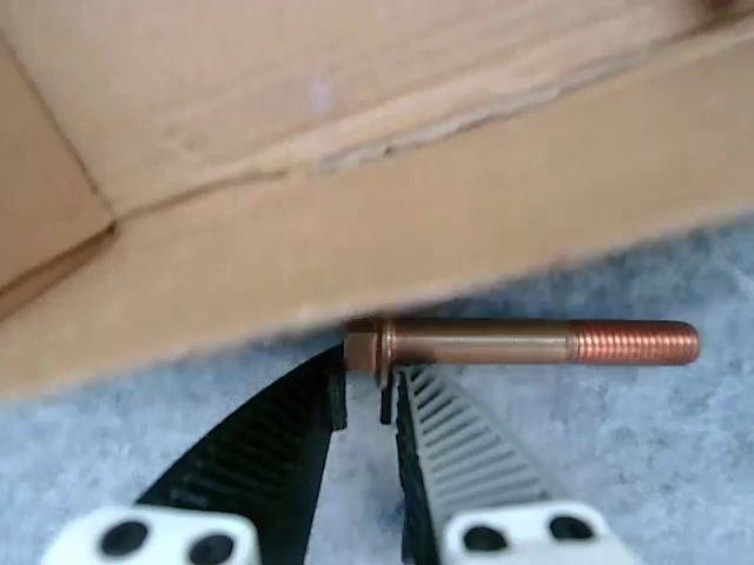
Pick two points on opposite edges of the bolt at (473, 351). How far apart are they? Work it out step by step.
Actual size ≈ 7.0 cm
Opposite edges: (344, 351), (700, 351)
Size in pixels = 700 - 344 = 356 px
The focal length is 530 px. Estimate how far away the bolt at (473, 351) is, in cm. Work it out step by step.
Depth = focal length × actual size / size in pixels = 530 × 7.0 / 356 = 10.4 cm
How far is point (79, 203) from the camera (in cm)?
9.7
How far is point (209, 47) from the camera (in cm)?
9.3
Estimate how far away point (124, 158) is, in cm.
10.1
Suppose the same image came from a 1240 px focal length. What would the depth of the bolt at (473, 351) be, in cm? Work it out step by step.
Depth = focal length × actual size / size in pixels = 1240 × 7.0 / 356 = 24.4 cm
